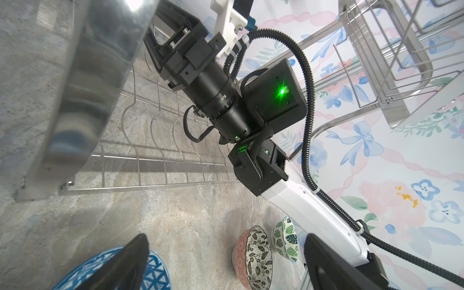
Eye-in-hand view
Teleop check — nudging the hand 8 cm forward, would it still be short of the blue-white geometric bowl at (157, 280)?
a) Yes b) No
b
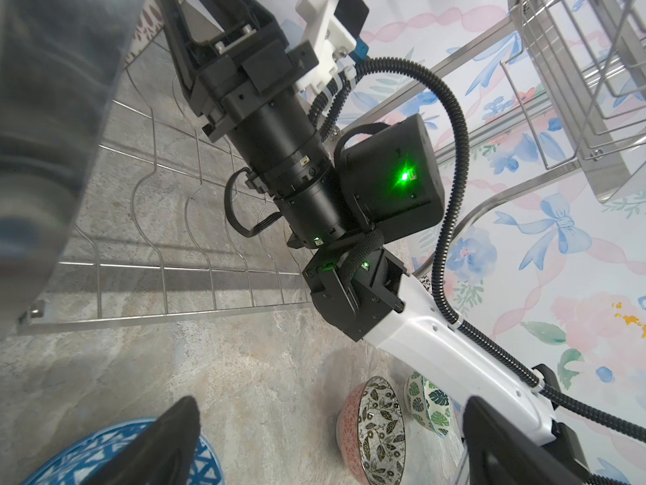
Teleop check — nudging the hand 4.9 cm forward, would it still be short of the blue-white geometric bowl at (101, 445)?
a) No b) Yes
a
